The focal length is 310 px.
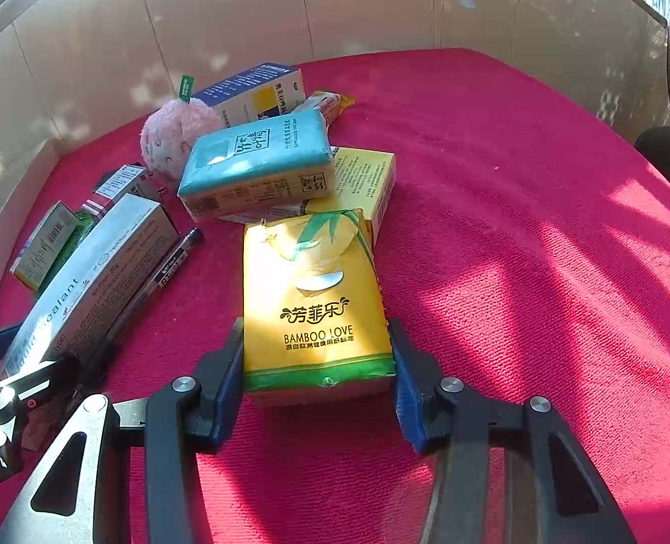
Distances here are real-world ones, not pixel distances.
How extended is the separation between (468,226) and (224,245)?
134mm

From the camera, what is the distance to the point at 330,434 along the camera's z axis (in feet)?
0.347

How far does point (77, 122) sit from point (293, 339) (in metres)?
0.459

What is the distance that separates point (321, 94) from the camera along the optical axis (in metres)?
0.224

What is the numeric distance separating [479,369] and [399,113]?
0.210 meters

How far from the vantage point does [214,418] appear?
0.070 metres

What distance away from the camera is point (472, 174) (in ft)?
0.589

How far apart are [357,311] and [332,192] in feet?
0.217

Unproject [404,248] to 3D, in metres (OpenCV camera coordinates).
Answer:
(0.034, -0.011, 0.152)

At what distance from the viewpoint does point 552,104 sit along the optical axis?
23.8 cm

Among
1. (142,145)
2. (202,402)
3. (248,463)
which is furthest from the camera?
(142,145)

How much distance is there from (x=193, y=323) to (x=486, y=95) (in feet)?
1.047

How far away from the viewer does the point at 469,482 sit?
4.8 centimetres

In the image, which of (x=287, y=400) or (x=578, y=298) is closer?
(x=287, y=400)

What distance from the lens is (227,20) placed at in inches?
10.74

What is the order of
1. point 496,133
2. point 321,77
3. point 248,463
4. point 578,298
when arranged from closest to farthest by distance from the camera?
point 248,463 < point 578,298 < point 496,133 < point 321,77

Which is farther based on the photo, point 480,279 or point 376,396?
point 480,279

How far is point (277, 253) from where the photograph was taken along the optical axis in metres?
0.117

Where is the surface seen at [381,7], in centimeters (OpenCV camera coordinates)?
(7.1, -35.6, 30.6)

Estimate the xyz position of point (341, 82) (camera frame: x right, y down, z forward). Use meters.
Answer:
(0.010, -0.200, 0.287)

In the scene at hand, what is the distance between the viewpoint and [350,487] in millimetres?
93

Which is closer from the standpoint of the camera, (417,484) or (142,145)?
(417,484)

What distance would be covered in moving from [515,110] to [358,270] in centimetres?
25.1
